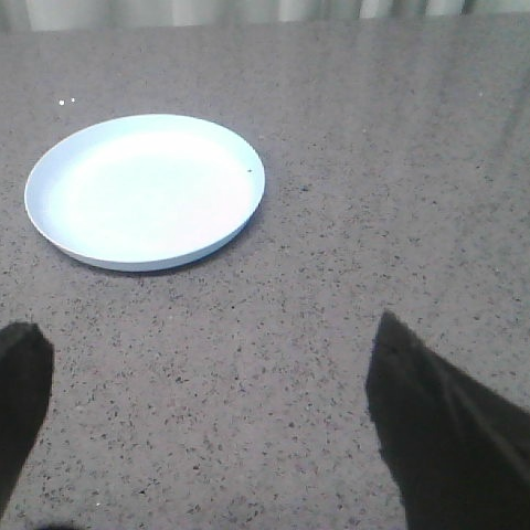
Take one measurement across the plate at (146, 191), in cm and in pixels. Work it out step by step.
Physical size ≈ 18.3 cm
Edge pixels: (24, 193), (264, 193)
Size in the image = 264 - 24 = 240 px
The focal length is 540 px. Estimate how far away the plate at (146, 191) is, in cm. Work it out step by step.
Depth = focal length · physical size / size in the image = 540 · 18.3 / 240 = 41.2 cm
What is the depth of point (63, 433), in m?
0.295
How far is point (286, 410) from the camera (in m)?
0.300
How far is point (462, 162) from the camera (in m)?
0.456
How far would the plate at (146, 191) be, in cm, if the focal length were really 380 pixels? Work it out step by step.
Depth = focal length · physical size / size in the image = 380 · 18.3 / 240 = 29.0 cm
